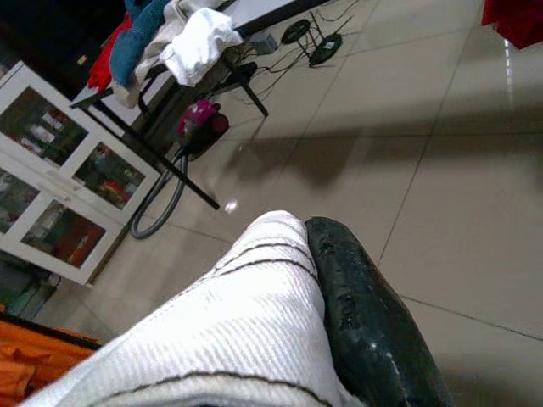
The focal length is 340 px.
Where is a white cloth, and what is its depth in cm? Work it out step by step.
Location: (208, 34)
Opposite edges: (170, 71), (229, 17)
Span in the image = sqrt((229 - 170)^2 + (71 - 17)^2) = 80 px
Real span ≈ 14.7 cm
Depth = focal length * real span / span in the image = 340 * 14.7 / 80 = 62.5 cm
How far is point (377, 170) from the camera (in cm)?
107.9
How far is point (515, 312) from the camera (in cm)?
69.6
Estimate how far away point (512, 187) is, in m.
0.833
